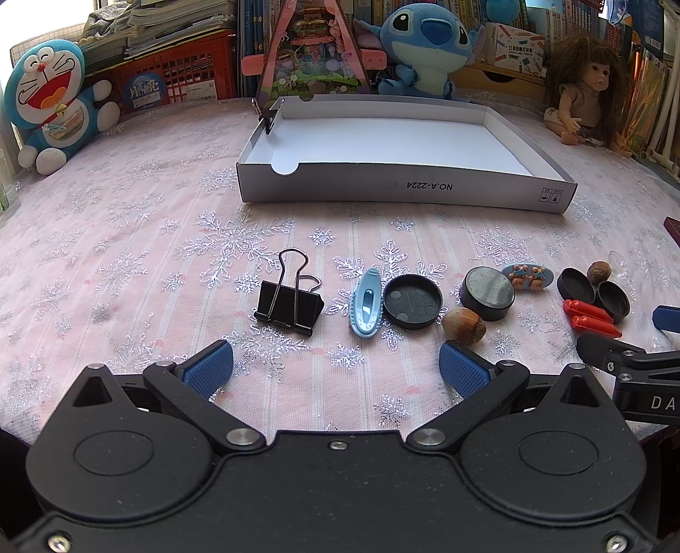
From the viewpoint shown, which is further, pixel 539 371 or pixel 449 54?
pixel 449 54

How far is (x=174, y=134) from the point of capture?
384mm

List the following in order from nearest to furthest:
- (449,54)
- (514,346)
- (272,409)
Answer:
1. (272,409)
2. (514,346)
3. (449,54)

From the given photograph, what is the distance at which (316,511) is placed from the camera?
4.1 cm

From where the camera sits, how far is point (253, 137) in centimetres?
26.9

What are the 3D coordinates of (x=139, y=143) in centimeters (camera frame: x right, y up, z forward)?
(-29.5, 18.5, 37.7)

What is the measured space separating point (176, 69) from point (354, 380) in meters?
0.598

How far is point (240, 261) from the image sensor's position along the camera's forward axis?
19.9 centimetres

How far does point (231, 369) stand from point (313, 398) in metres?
0.042

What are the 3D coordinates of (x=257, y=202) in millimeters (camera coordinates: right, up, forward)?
(-65, 53, 247)

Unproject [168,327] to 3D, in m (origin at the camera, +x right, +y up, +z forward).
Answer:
(-0.097, -0.034, 0.161)

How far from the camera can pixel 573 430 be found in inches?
1.96

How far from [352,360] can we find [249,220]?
0.135 metres

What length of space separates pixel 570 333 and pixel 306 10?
495 millimetres

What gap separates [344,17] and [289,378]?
1.481 ft

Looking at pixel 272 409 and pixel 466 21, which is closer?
pixel 272 409

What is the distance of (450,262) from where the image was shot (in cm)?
20.0

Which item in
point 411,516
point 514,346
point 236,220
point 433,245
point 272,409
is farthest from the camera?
point 236,220

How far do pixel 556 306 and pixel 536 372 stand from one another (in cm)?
5.8

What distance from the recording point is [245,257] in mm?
203

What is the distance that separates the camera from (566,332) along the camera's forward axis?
15.7 centimetres

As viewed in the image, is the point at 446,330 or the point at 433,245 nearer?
the point at 446,330

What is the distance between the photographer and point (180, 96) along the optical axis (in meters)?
0.478
